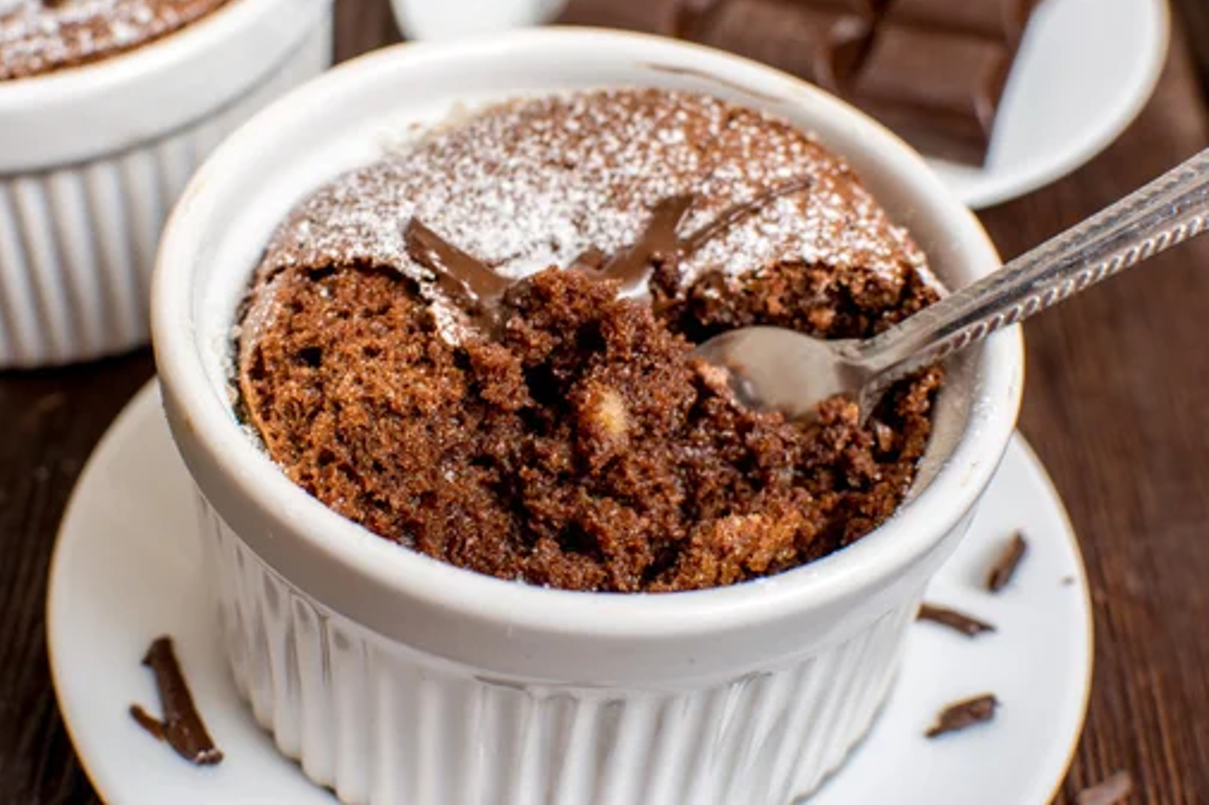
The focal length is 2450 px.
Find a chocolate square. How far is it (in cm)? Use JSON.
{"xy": [789, 37], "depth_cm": 38.8}
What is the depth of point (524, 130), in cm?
28.9
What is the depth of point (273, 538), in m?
0.245
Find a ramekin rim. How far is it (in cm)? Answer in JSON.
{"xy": [569, 603], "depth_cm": 23.6}
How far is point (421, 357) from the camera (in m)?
0.265
